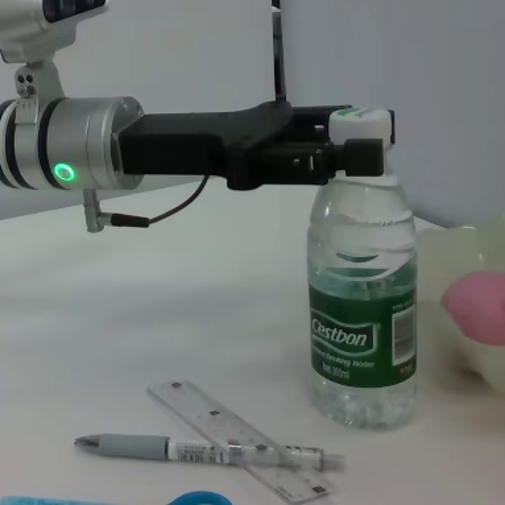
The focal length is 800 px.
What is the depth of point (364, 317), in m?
0.43
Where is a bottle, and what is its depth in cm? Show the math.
Pixel: (360, 241)
Edges: (361, 178), (361, 427)
Apparent size = 427 − 178 = 249 px
True size ≈ 14.4 cm
Depth = focal length × true size / apparent size = 800 × 14.4 / 249 = 46.3 cm
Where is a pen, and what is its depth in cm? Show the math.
Pixel: (132, 446)
Edges: (75, 442), (343, 462)
Apparent size = √((343 − 75)² + (462 − 442)²) = 269 px
True size ≈ 15.0 cm
Depth = focal length × true size / apparent size = 800 × 15.0 / 269 = 44.6 cm
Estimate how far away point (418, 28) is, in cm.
75.1
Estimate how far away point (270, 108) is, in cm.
47.0
